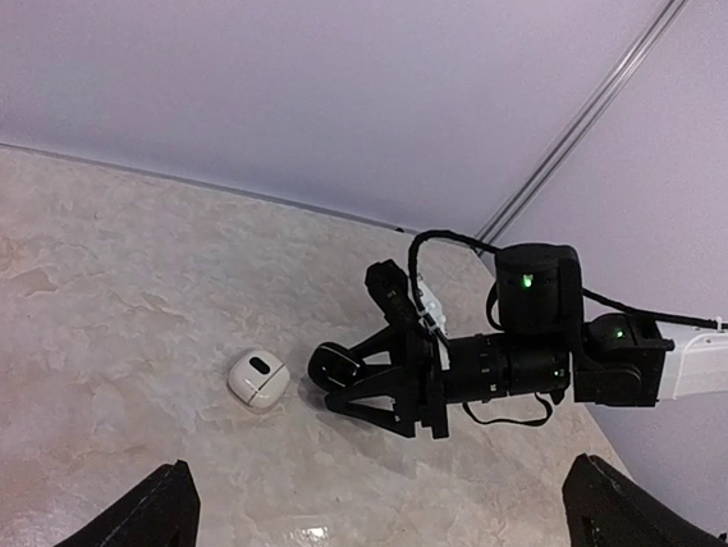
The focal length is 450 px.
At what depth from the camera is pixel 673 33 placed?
66.2cm

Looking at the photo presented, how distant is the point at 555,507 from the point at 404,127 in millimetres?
570

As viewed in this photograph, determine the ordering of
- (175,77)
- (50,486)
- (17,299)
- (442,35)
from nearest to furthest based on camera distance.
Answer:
(50,486) → (17,299) → (175,77) → (442,35)

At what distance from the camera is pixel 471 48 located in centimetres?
59.9

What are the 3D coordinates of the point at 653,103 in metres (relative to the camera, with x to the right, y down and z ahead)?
(0.558, -0.328, 0.707)

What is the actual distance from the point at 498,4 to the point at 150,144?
0.517 meters

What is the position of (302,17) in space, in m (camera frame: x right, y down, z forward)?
(-0.074, -0.301, 0.472)

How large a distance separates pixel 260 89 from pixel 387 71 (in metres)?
0.176

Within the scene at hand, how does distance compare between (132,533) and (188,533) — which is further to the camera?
(188,533)

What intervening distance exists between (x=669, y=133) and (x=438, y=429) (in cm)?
72.0

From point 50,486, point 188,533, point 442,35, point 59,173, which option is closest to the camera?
point 188,533

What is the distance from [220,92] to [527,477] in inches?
23.34

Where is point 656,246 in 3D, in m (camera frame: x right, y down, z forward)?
(0.528, -0.047, 0.697)

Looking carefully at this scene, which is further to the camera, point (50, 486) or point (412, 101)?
point (412, 101)

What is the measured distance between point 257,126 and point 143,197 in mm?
181

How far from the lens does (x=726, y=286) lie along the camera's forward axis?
59.3 centimetres

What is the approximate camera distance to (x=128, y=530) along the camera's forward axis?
69mm

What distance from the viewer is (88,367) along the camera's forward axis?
293mm

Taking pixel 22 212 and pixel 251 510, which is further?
pixel 22 212

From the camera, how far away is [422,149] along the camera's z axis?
0.717 m

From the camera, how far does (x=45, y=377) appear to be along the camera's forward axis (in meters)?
0.264

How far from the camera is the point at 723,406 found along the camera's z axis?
0.569m

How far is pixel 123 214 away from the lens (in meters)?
0.428
